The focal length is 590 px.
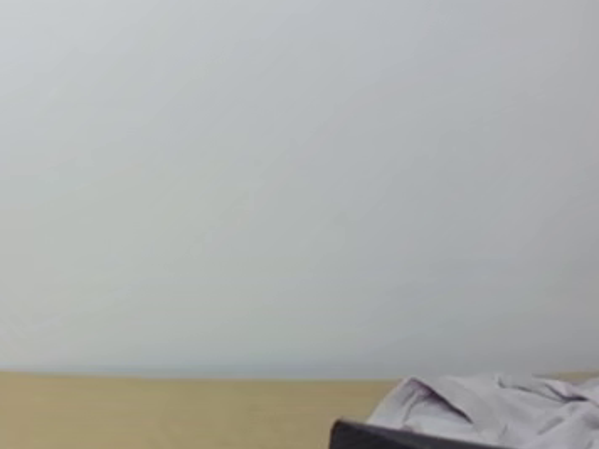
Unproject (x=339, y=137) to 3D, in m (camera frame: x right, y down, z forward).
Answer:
(0.041, -0.086, 0.573)

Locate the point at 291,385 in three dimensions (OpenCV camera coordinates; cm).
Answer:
(-0.4, 15.6, 55.2)

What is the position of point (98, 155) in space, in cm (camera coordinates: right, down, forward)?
(-18.6, -6.7, 52.2)

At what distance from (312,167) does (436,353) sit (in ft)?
0.803

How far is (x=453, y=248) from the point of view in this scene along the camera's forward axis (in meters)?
0.613

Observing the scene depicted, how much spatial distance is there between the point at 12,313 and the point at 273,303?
0.260 meters

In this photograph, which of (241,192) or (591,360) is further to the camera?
(591,360)

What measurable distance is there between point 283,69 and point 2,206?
302 mm

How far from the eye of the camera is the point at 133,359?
548mm

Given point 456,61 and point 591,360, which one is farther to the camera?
point 591,360

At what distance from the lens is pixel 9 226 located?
1.668ft

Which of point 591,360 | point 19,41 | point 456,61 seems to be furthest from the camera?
point 591,360

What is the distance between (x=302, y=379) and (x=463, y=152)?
0.963ft

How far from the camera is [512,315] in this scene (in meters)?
0.638

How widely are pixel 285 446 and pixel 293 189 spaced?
248mm

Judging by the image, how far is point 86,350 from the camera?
0.536 m

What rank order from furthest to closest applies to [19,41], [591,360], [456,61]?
[591,360] → [456,61] → [19,41]

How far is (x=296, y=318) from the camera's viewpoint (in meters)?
0.581

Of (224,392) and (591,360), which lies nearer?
(224,392)

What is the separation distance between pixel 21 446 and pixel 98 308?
0.182 meters

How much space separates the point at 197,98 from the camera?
538mm

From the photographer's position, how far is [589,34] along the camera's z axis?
0.624 meters

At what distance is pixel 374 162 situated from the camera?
0.584m
